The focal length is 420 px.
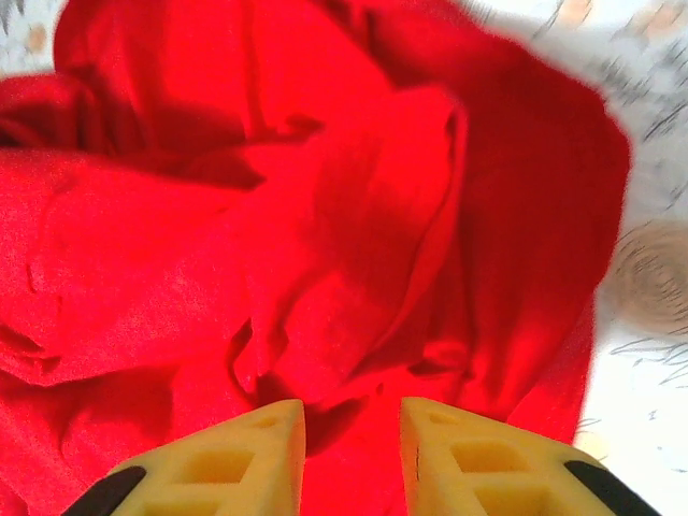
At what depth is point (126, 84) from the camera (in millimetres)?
223

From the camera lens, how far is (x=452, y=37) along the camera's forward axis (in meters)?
0.160

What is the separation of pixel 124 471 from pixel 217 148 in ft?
0.559

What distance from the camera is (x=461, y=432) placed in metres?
0.073

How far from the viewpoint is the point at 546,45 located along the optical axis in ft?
0.525

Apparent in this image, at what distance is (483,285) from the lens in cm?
15.4

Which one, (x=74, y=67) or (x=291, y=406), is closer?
(x=291, y=406)

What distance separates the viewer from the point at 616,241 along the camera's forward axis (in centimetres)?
13.7

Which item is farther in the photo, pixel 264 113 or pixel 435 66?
pixel 264 113

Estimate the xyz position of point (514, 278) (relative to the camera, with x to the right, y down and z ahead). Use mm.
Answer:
(61, 8, 152)

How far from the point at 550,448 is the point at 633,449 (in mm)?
108

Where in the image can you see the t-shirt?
(323, 215)

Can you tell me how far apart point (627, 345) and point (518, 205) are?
2.43 inches

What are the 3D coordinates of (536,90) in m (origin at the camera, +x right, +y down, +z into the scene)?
(0.067, -0.059, 0.147)

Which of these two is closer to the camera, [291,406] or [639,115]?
[291,406]

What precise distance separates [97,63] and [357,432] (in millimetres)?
245

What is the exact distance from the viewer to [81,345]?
170mm

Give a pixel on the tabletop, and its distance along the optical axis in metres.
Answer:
(645, 366), 0.144 metres

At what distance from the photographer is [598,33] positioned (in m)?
0.153
